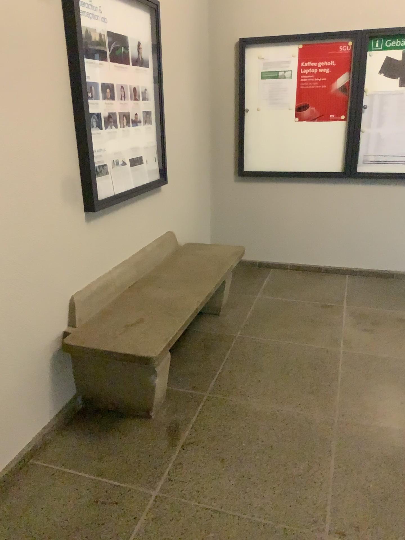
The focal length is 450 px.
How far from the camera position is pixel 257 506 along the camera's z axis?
174cm

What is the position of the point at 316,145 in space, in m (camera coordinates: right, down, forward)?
(0.98, -1.01, 3.84)

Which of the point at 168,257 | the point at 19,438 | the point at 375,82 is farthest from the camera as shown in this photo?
the point at 375,82

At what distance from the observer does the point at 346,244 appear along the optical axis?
13.2ft

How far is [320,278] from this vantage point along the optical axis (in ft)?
13.2

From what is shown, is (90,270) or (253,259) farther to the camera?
(253,259)

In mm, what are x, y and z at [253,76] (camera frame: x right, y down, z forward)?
(438, -1600, 3811)

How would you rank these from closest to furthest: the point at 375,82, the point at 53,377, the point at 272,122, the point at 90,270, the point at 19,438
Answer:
the point at 19,438 → the point at 53,377 → the point at 90,270 → the point at 375,82 → the point at 272,122

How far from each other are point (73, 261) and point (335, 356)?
5.46ft

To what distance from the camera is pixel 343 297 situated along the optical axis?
3.61m

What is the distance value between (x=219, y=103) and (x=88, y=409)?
9.34 feet

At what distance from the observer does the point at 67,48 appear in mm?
2049

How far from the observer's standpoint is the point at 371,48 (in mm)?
3482

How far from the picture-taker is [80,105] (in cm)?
217

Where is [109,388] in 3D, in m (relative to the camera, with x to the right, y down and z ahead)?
(-0.47, 0.64, 2.30)

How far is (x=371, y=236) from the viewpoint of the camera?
391cm

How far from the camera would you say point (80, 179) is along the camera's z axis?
2.26 metres

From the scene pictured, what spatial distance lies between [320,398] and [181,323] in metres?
0.85

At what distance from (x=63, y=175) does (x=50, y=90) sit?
14.7 inches

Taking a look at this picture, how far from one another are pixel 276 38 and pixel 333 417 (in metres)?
2.98

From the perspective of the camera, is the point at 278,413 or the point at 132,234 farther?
the point at 132,234

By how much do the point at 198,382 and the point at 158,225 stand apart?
3.91ft
